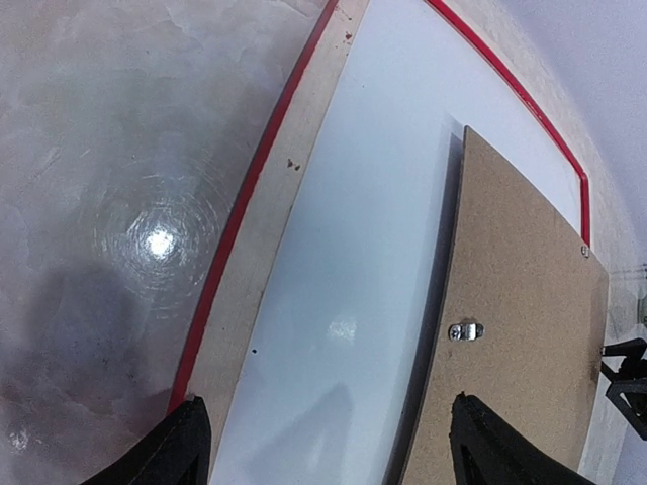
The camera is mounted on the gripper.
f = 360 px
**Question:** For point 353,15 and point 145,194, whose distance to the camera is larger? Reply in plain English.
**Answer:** Given point 353,15 and point 145,194, the farther one from the lens is point 353,15.

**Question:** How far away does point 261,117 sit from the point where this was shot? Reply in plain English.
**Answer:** The camera is separated from point 261,117 by 142 millimeters.

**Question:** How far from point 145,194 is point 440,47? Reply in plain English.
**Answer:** Point 440,47 and point 145,194 are 202 millimeters apart.

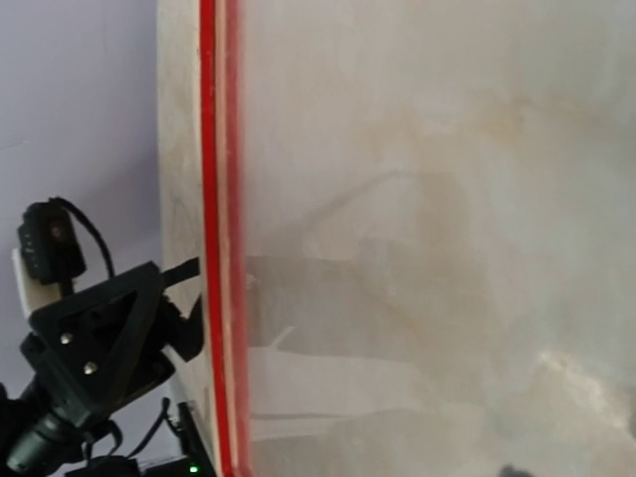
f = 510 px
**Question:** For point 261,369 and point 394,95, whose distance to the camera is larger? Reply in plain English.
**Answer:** Given point 261,369 and point 394,95, the farther one from the lens is point 261,369.

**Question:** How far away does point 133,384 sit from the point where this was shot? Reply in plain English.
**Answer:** The camera is separated from point 133,384 by 300 millimeters.

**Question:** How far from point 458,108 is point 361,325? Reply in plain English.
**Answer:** Point 361,325 and point 458,108 are 91 millimeters apart.

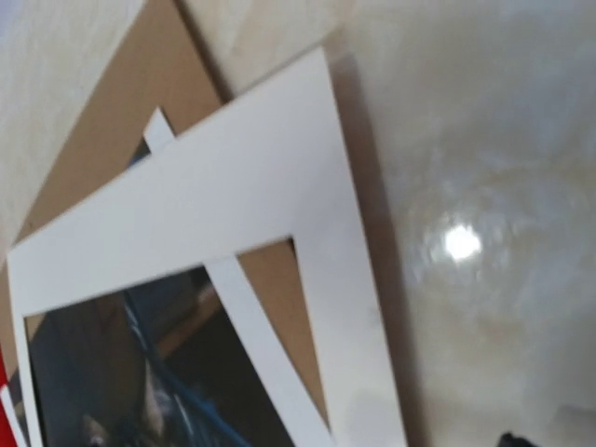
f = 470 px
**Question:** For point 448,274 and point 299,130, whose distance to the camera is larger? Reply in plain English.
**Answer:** Given point 448,274 and point 299,130, the farther one from the lens is point 299,130.

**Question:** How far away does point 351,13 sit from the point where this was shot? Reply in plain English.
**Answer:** The camera is separated from point 351,13 by 137 millimeters.

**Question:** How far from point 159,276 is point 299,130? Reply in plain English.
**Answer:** Point 299,130 and point 159,276 are 90 millimeters apart.

